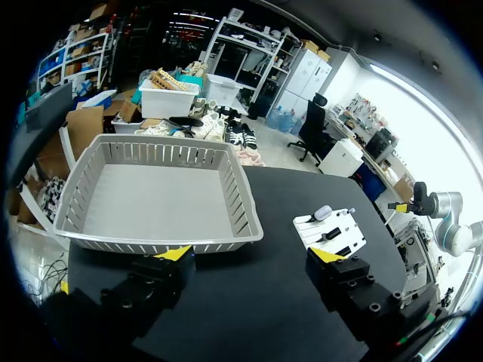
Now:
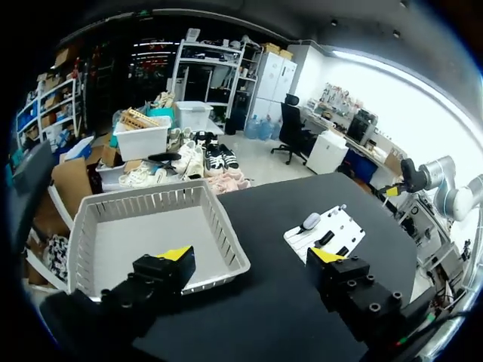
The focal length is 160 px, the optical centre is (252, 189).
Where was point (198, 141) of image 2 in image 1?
[221, 115]
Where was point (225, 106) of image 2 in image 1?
[252, 90]
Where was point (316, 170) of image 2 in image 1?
[327, 174]
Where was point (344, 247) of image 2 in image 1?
[347, 247]
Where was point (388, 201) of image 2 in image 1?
[387, 224]
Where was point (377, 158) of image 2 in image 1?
[388, 180]
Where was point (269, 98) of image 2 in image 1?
[298, 93]
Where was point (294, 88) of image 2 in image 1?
[324, 90]
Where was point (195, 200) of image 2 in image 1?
[213, 164]
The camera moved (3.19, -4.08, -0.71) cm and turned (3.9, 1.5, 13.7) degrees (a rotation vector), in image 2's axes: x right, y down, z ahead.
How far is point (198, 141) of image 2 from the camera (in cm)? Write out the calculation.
Match in image 1: (221, 115)
Lens distortion: too large to triangulate
Estimated depth ≈ 112.2 cm
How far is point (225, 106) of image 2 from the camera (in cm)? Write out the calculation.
Match in image 1: (252, 90)
Lens distortion: too large to triangulate
Estimated depth ≈ 290.7 cm
